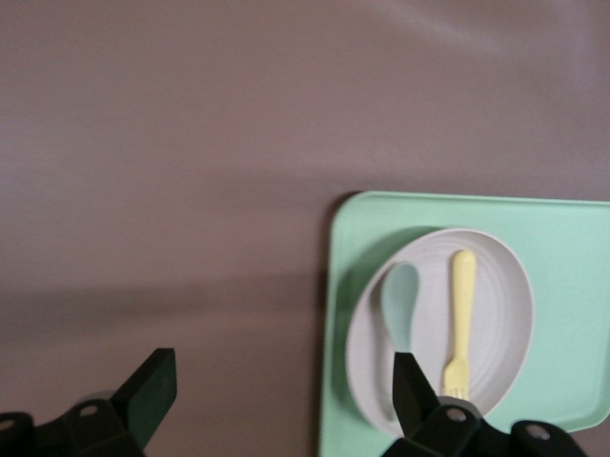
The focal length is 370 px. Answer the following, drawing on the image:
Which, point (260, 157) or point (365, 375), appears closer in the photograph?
point (260, 157)

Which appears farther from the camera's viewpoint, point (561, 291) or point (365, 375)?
point (561, 291)

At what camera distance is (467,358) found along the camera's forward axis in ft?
1.138

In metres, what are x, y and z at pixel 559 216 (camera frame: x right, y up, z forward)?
(0.267, 0.017, 0.388)

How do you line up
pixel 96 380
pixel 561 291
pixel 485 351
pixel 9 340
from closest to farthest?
1. pixel 9 340
2. pixel 96 380
3. pixel 485 351
4. pixel 561 291

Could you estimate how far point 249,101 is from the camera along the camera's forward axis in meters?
0.270

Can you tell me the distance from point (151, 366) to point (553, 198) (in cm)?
41.0

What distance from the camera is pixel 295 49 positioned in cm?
27.7

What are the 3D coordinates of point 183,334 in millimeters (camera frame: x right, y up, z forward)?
(-93, -76, 275)

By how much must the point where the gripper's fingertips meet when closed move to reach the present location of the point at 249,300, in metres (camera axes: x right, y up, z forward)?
(-0.036, 0.009, 0.124)

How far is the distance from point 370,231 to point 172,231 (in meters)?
0.158

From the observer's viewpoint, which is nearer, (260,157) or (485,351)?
(260,157)

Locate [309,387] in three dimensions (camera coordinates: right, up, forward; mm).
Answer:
(1, -132, 315)

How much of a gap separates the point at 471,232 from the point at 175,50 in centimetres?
28.0

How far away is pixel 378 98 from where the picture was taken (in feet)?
0.997

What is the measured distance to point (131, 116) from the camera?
0.246 metres

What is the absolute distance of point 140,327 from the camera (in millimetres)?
264

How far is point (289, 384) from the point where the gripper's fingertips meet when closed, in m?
0.158

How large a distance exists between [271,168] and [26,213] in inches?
6.43

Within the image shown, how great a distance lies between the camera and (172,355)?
0.490ft

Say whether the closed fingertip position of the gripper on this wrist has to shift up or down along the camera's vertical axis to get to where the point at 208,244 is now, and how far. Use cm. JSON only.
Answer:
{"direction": "up", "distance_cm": 5.4}

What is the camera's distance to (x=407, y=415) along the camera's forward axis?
0.127 m

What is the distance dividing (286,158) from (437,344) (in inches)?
8.66

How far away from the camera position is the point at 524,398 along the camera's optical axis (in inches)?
15.64

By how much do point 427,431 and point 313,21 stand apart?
0.920 feet

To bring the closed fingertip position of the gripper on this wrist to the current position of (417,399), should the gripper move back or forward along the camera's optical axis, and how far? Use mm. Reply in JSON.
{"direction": "back", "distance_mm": 49}

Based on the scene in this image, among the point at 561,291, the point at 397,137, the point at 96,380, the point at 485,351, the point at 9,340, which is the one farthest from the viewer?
the point at 561,291
